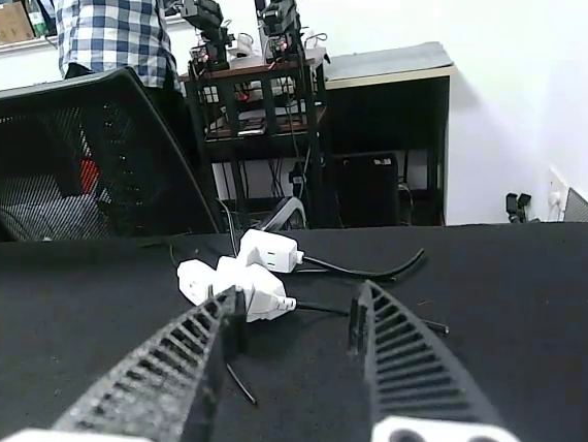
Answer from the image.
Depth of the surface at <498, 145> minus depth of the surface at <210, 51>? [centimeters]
35 cm.
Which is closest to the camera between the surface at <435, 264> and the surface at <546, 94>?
The surface at <435, 264> is in front.
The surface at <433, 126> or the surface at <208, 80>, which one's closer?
Pretty sure it's the surface at <208, 80>.
